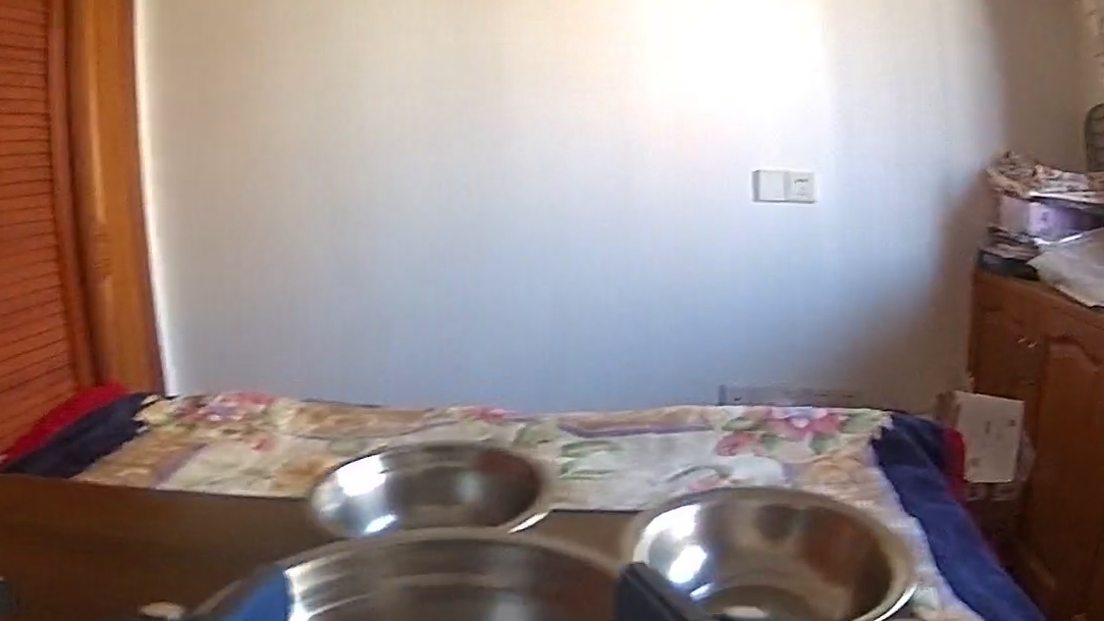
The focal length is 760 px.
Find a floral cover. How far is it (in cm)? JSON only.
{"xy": [241, 443], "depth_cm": 132.1}
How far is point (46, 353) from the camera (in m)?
1.23
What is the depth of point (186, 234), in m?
2.29
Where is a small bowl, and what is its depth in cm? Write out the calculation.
Position in the image: (451, 484)
Opposite edges: (310, 493), (548, 484)
Size in pixels = sqrt((548 - 310)^2 + (493 - 484)^2) = 238 px
Actual size: about 12.3 cm
Depth = focal length * actual size / size in pixels = 760 * 12.3 / 238 = 39.3 cm
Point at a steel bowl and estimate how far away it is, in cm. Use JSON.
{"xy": [812, 558], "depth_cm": 31.7}
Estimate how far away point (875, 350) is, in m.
1.89
